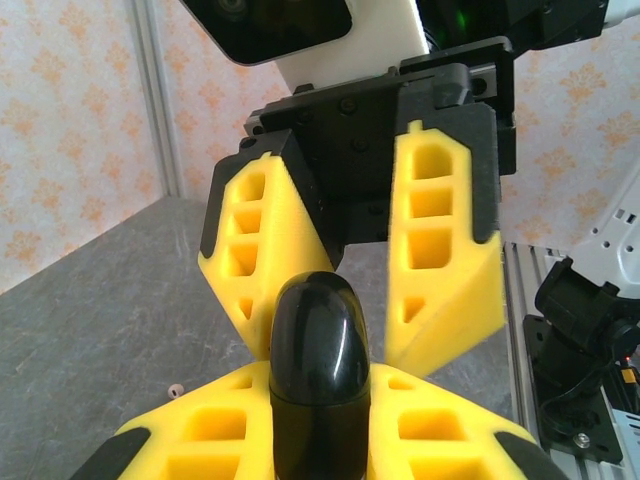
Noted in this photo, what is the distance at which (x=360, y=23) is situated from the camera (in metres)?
0.122

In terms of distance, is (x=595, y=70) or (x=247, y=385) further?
(x=595, y=70)

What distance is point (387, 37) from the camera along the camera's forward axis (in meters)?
0.125

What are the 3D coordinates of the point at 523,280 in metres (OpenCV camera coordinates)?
(0.332, 0.063, 0.624)

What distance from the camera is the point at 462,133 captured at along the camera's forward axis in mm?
101

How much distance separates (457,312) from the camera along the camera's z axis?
8.8cm

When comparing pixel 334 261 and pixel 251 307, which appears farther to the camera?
pixel 334 261

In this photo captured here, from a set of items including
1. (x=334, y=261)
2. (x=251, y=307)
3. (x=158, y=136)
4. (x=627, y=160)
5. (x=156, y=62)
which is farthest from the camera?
(x=158, y=136)

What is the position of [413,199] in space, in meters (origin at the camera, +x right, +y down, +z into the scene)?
(0.025, -0.010, 0.100)

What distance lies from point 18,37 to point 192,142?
1.126 feet

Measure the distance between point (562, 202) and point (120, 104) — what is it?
2.710 feet

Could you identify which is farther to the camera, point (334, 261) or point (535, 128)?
point (535, 128)

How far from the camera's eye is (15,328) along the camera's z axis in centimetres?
51.6

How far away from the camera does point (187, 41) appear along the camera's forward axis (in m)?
0.749

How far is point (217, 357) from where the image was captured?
48.0cm

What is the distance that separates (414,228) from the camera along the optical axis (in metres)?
0.094

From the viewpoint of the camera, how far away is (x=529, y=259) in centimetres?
67.9

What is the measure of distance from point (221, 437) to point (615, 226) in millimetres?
407

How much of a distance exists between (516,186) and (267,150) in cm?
66.1

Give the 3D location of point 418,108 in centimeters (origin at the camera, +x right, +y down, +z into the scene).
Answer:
(2.9, -3.7, 11.0)

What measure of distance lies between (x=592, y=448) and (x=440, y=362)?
0.410 metres

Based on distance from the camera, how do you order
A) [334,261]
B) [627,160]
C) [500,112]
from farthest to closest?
[627,160]
[334,261]
[500,112]

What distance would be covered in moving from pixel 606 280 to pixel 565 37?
0.865ft
